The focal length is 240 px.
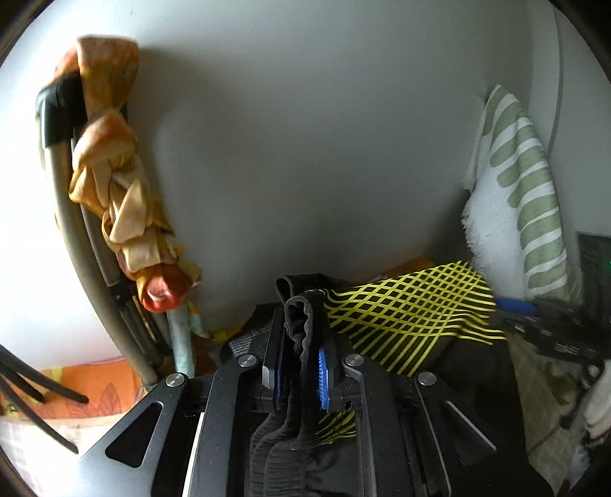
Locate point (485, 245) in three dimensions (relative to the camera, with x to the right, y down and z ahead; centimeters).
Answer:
(33.0, -0.8, 34.2)

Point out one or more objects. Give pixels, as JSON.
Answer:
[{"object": "green-striped white towel", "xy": [517, 198]}, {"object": "pants", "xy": [409, 306]}]

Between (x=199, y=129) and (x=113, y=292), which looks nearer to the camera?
(x=113, y=292)

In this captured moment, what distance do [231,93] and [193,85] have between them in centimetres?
2.9

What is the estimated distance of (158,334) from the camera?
0.494 feet

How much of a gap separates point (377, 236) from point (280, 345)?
27.6 centimetres

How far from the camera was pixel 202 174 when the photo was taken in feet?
0.537

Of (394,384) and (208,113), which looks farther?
(208,113)

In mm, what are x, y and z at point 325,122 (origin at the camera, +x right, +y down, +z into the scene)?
(18, -112, 190)

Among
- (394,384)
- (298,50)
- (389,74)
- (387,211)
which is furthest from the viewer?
(387,211)

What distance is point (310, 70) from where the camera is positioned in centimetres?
15.2

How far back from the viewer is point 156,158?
13.6 cm

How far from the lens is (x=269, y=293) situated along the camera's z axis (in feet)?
0.936

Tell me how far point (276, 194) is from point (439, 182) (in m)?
0.291

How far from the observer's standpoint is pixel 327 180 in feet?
0.757

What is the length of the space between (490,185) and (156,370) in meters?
0.536

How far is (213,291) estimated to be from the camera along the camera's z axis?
236 mm

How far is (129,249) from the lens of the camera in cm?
10.2
